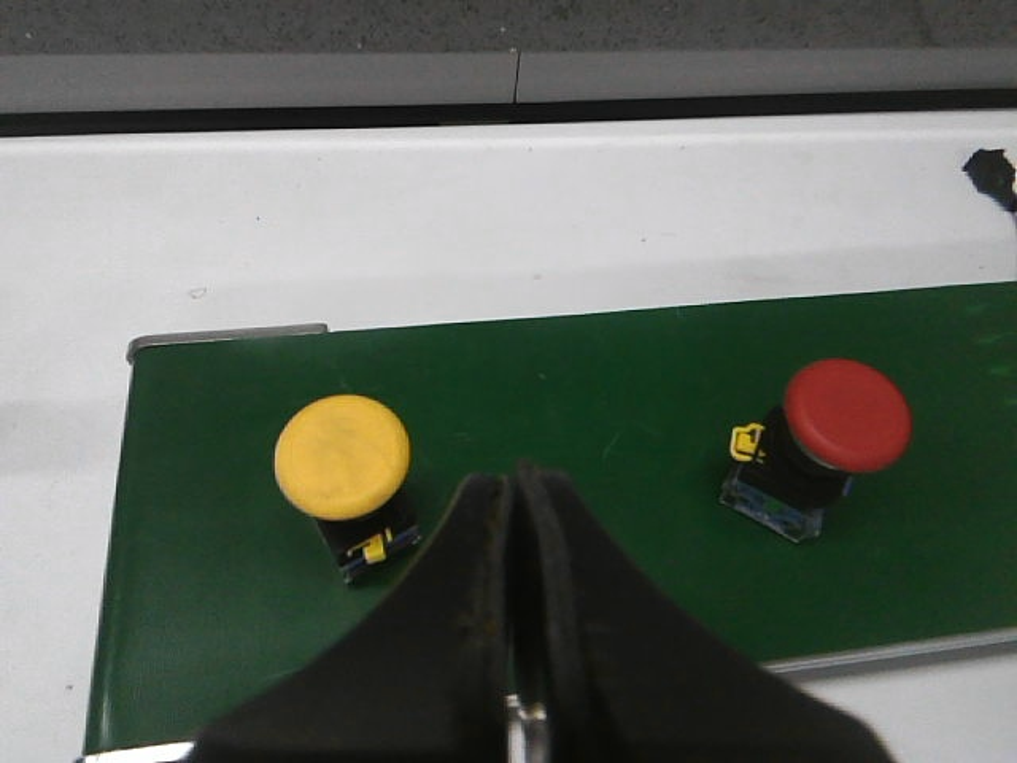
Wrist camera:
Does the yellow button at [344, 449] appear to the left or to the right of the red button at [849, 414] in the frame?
left
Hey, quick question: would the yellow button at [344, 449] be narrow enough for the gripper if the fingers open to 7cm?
yes
